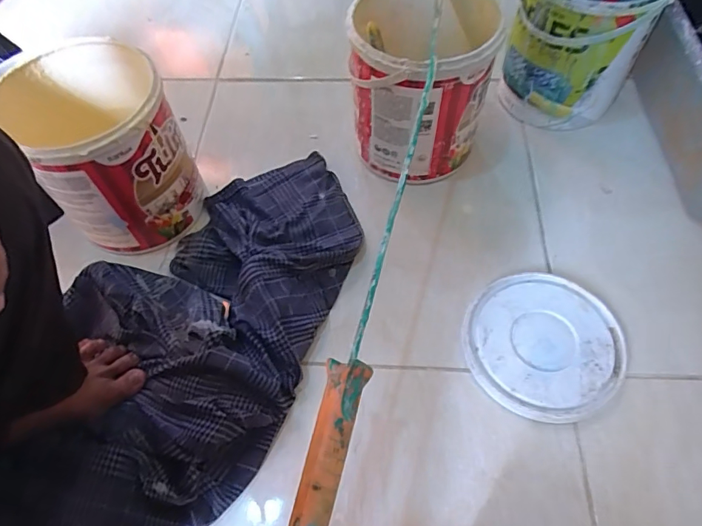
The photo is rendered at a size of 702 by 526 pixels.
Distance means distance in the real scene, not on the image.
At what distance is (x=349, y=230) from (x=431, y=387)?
0.23 meters

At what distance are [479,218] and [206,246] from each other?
1.204ft

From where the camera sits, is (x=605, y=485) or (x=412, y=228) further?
(x=412, y=228)

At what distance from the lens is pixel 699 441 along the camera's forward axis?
473 millimetres

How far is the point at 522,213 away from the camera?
63.8cm

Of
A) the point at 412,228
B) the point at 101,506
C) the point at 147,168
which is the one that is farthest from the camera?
the point at 412,228

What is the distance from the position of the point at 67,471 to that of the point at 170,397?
0.389 ft

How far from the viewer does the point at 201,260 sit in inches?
23.34

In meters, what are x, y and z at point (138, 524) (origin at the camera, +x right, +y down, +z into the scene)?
(-0.207, 0.255, 0.428)

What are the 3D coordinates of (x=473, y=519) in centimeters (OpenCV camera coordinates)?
(12.0, 25.2, 43.4)

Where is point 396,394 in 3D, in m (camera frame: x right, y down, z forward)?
(0.051, 0.147, 0.503)

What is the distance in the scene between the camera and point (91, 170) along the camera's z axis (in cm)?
49.2

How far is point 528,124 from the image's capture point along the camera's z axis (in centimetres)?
73.5

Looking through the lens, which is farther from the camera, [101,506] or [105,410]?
[105,410]

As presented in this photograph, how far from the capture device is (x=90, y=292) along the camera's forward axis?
0.55 metres

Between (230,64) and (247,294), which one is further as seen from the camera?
(230,64)

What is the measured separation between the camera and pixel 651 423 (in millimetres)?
481

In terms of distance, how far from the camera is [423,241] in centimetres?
61.0

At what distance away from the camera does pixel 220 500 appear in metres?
0.44

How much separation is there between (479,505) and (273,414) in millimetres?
227

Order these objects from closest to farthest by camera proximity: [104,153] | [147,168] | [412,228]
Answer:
1. [104,153]
2. [147,168]
3. [412,228]

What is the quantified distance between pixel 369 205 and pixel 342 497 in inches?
14.89

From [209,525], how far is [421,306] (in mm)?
329
